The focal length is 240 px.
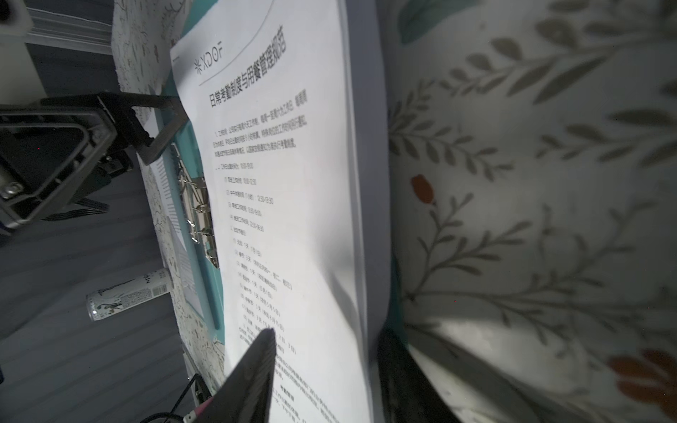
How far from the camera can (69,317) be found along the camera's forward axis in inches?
21.21

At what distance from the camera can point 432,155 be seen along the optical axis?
0.252 ft

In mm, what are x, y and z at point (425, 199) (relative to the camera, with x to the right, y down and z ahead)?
(29, -4, 82)

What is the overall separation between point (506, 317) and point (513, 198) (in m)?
0.033

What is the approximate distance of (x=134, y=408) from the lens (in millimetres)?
646

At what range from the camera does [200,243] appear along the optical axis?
0.885 feet

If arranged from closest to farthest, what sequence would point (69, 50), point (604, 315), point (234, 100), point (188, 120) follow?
point (604, 315)
point (234, 100)
point (188, 120)
point (69, 50)

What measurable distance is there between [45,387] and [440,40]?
36.61 inches

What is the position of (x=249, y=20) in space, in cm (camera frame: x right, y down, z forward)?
(-4.3, -8.6, 11.0)

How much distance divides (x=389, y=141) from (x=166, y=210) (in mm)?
480

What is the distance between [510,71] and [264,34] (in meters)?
0.096

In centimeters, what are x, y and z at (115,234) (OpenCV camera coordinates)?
(-56.4, 5.4, 58.3)

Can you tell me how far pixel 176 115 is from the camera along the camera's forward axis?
0.202 m

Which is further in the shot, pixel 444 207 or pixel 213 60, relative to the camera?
pixel 213 60

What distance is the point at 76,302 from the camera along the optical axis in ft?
1.787

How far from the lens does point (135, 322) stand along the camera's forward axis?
0.630 metres

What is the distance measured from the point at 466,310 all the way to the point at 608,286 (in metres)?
0.034

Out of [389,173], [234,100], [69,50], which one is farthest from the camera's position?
[69,50]

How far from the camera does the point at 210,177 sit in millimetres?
200

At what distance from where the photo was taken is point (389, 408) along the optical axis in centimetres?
8.4

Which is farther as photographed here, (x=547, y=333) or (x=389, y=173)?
(x=389, y=173)

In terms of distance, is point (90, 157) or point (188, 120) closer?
point (90, 157)

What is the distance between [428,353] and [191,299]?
0.445 m
